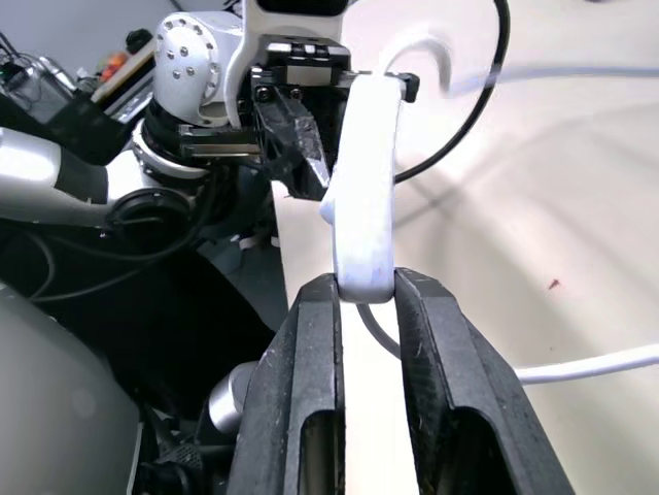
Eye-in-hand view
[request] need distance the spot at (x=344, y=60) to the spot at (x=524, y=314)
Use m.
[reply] 0.155 m.
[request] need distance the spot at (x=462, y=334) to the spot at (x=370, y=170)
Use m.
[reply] 0.046 m.
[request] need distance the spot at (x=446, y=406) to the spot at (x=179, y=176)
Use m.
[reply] 0.297 m.
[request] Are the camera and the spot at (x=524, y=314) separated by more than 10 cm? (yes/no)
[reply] Yes.
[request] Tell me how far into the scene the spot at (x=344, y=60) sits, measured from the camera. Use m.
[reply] 0.186 m.
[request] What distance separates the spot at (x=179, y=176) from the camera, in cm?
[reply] 31.5 cm.
